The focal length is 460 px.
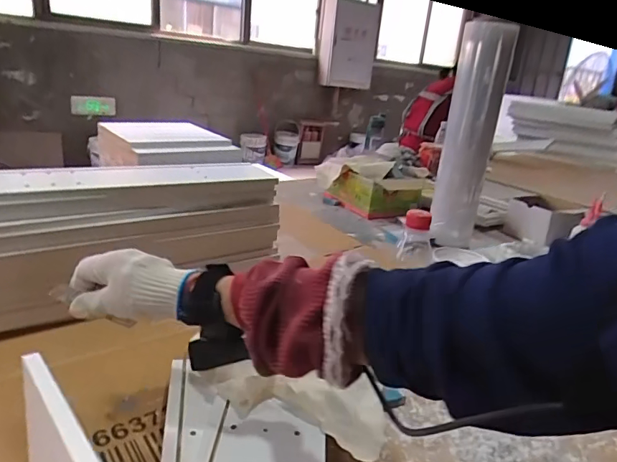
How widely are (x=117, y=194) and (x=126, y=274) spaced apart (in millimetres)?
261

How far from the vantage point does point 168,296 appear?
1.392 ft

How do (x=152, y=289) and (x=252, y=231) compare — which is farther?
(x=252, y=231)

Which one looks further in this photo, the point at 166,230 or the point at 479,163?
the point at 479,163

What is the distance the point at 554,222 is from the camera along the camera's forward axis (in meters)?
1.15

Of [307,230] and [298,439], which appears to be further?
[307,230]

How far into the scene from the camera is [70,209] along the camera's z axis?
62.0cm

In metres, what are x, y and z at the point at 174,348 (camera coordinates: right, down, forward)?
(-0.170, 0.149, 0.587)

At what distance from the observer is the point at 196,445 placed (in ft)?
1.46

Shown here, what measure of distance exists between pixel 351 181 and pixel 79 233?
817mm

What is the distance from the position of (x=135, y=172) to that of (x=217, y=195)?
0.14 metres

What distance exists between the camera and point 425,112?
2314mm

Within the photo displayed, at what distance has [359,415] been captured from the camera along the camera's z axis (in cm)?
52.4

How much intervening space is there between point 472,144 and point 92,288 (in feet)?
2.79

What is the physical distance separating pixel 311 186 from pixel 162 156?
42.02 inches

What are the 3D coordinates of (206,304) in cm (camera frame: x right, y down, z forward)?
(-9.1, 6.6, 41.1)

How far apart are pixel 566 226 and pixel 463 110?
39.1cm

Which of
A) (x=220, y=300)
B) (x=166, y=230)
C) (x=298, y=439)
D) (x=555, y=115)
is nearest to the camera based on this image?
(x=220, y=300)

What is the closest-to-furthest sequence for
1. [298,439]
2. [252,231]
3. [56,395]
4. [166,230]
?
[56,395]
[298,439]
[166,230]
[252,231]

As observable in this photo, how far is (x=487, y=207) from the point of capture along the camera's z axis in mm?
1385

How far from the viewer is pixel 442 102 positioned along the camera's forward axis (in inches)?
91.60

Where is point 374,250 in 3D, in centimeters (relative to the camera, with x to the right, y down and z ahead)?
(15.5, 4.5, 109.1)

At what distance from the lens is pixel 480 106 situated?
3.385 feet
